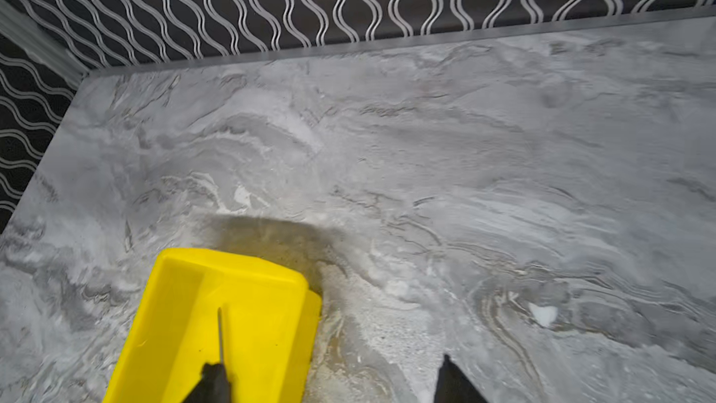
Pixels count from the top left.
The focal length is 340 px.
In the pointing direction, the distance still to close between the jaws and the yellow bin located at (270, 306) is 22.5cm.
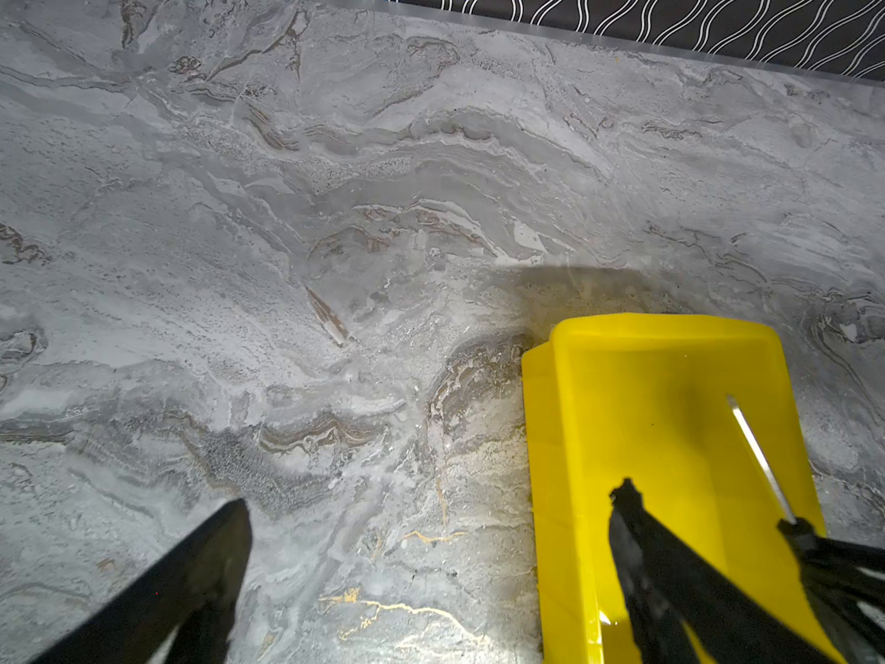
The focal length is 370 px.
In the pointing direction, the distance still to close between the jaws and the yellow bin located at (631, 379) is 20.1cm.
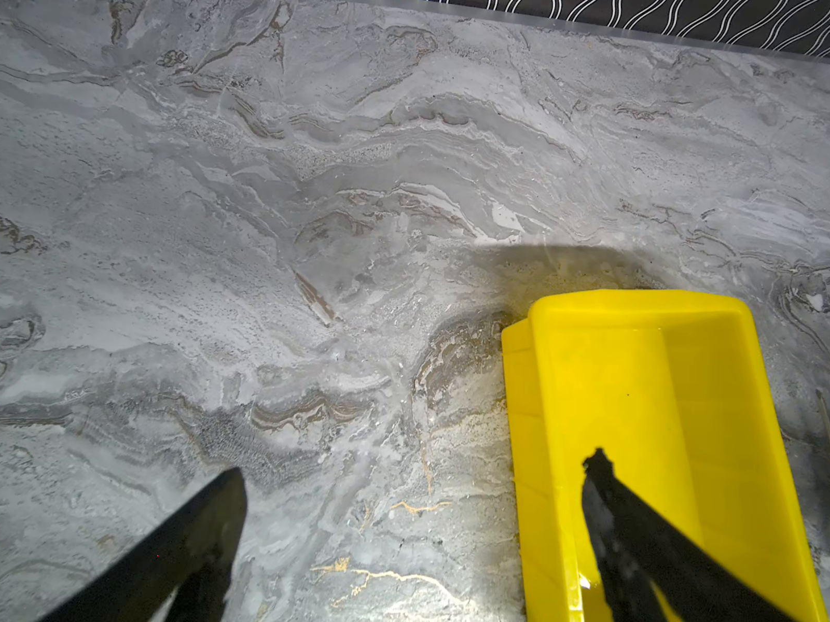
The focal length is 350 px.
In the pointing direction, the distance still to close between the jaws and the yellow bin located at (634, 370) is 18.9cm.
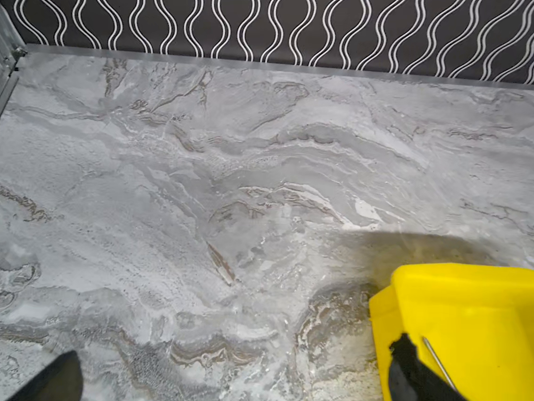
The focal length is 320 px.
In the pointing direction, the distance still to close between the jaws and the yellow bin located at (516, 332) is 17.0cm.
